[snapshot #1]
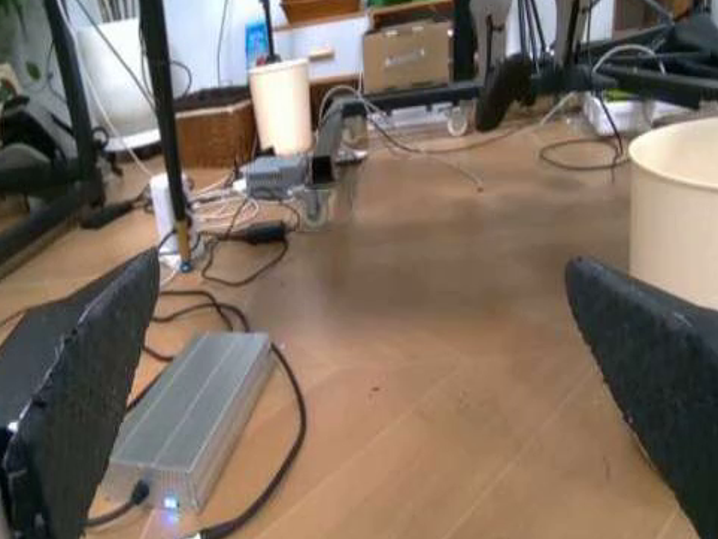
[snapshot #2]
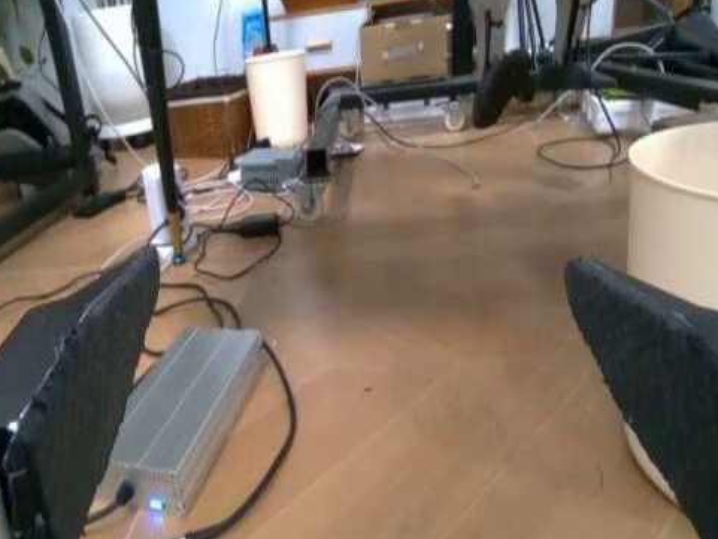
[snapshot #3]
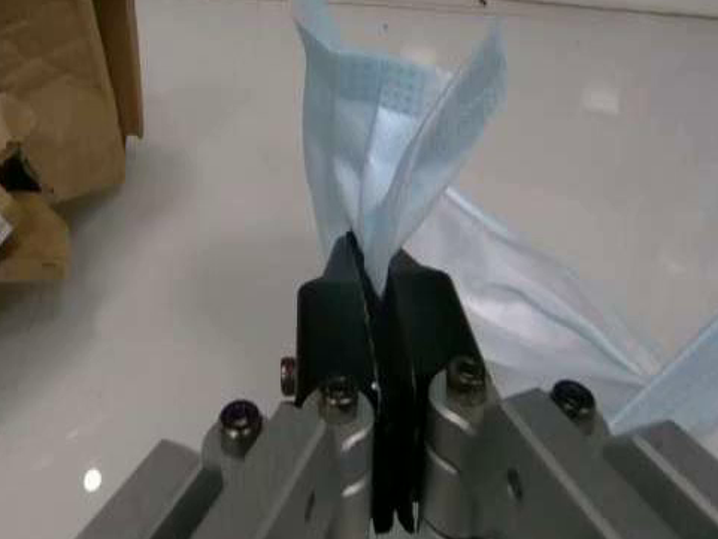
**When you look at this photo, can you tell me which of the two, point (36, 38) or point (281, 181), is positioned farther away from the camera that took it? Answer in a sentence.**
Between point (36, 38) and point (281, 181), the greater distance from the camera belongs to point (281, 181).

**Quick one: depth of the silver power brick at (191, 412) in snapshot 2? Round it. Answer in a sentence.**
Relative to the camera, the silver power brick at (191, 412) in snapshot 2 sits at a depth of 0.6 meters.

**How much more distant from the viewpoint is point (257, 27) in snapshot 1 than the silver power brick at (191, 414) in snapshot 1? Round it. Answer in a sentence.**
The camera's distance to point (257, 27) in snapshot 1 is greater than its distance to the silver power brick at (191, 414) in snapshot 1 by 1.7 meters.

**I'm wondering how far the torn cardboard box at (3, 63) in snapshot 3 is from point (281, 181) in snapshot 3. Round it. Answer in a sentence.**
A string stretched from point (281, 181) in snapshot 3 to the torn cardboard box at (3, 63) in snapshot 3 would measure 0.1 meters.

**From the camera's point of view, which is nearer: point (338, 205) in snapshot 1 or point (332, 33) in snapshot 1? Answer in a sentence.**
Between point (338, 205) in snapshot 1 and point (332, 33) in snapshot 1, the one that comes first in depth is point (338, 205) in snapshot 1.

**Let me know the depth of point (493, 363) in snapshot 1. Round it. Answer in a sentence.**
Point (493, 363) in snapshot 1 appears at a camera distance of 0.7 meters.

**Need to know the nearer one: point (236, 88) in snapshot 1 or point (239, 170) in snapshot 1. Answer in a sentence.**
Of point (236, 88) in snapshot 1 and point (239, 170) in snapshot 1, the camera is closer to point (239, 170) in snapshot 1.

